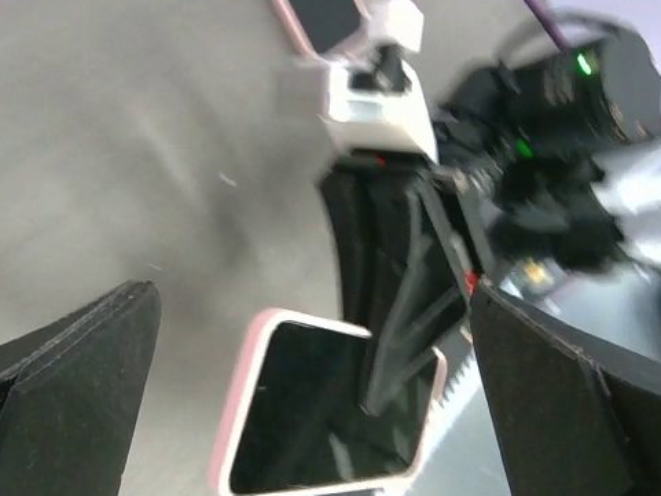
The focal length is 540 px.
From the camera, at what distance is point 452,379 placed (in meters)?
0.54

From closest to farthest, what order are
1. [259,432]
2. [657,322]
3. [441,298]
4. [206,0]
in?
[259,432], [441,298], [206,0], [657,322]

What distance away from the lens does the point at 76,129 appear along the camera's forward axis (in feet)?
1.05

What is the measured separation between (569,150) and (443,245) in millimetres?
87

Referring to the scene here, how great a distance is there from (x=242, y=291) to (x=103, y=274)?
0.324ft

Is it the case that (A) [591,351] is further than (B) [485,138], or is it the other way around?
(B) [485,138]

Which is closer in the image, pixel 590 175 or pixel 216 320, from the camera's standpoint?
pixel 590 175

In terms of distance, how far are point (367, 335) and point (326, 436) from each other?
5.3 centimetres

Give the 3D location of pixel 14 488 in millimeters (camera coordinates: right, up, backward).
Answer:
(-47, -35, -80)

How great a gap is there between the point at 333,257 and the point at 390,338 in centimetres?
17.9

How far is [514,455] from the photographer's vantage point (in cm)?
11.8

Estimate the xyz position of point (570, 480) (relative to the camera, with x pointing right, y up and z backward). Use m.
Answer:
(0.041, -0.039, -0.093)

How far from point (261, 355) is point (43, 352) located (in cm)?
13.8

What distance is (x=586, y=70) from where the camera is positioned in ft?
0.82

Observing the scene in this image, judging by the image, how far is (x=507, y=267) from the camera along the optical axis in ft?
1.88

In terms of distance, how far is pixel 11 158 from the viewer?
299 millimetres

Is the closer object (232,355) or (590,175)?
(590,175)

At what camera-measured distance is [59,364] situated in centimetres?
9.2

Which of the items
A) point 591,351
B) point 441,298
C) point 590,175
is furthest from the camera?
point 590,175

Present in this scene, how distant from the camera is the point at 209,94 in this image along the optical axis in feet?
1.23

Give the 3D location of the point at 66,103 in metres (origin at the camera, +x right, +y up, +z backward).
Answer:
(-0.159, 0.087, -0.318)

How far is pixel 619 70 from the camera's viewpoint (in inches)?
9.68

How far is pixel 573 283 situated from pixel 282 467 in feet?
1.80
